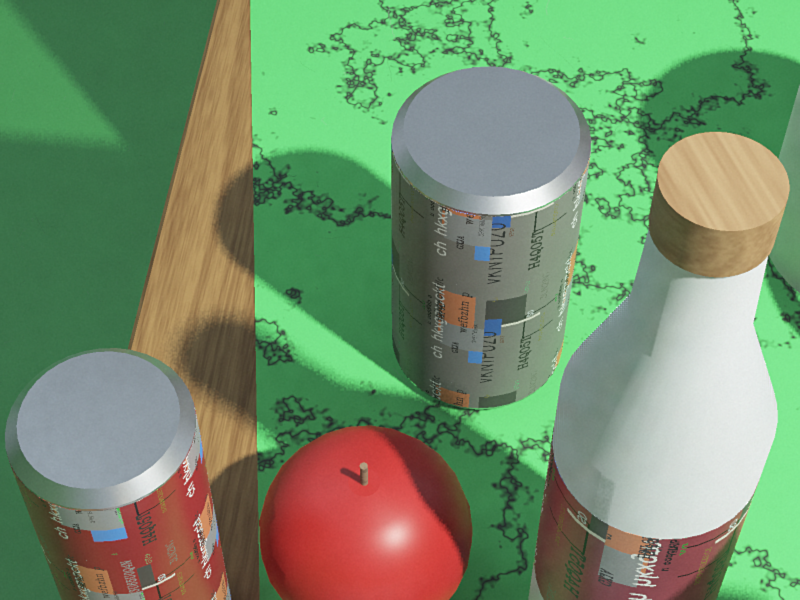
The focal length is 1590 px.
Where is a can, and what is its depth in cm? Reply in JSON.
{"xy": [484, 232], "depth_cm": 51.1}
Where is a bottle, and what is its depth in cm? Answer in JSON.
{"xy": [669, 394], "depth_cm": 40.2}
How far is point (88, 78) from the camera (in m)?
1.55
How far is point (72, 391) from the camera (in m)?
0.45
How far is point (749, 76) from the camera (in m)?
0.70
